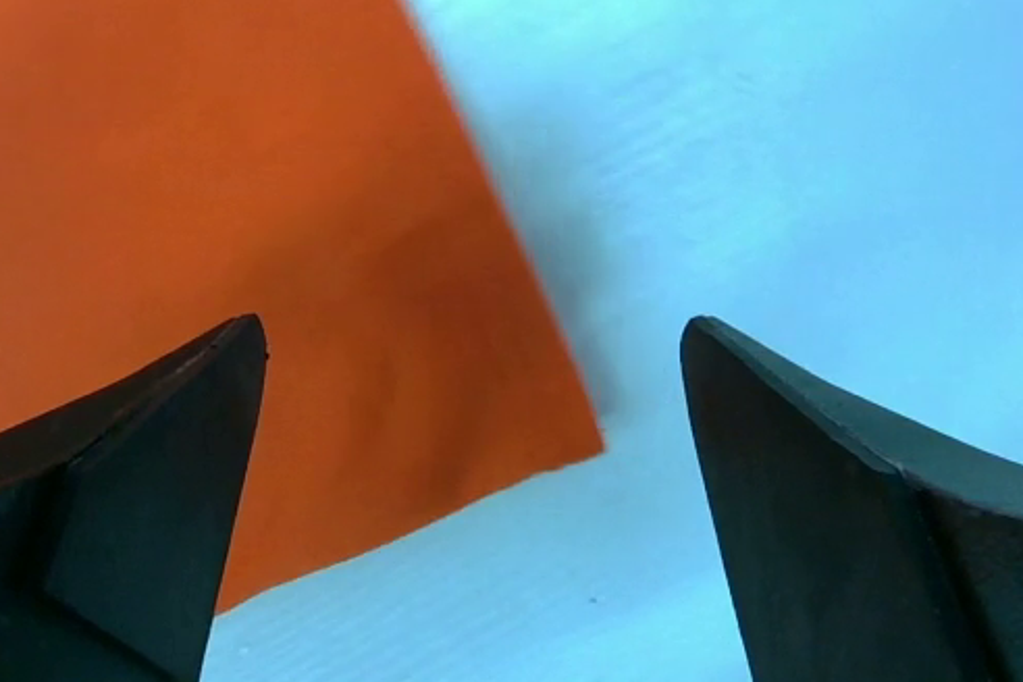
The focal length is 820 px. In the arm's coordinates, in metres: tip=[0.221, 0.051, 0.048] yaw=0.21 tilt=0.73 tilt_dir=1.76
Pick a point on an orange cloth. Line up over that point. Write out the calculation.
Orange cloth: pixel (123, 102)
Where the gripper would land: (471, 294)
Gap right in the image ≈ -0.075 m
Gap up in the image ≈ 0.045 m
Image right, in the arm's axes = (cos(yaw), sin(yaw)) = (cos(0.21), sin(0.21)) = (0.978, 0.208)
Image up, in the arm's axes = (-sin(yaw), cos(yaw)) = (-0.208, 0.978)
Move = gap right × image right + gap up × image up = -0.075 × (0.978, 0.208) + 0.045 × (-0.208, 0.978) = (-0.083, 0.028) m
Goal = tip + move = (0.221, 0.051) + (-0.083, 0.028) = (0.138, 0.079) m
Length of the move = √((-0.083)² + 0.028²) = 0.088 m
Lined up before the move (within 0.02 m)? 0.088 ≥ 0.02, so no
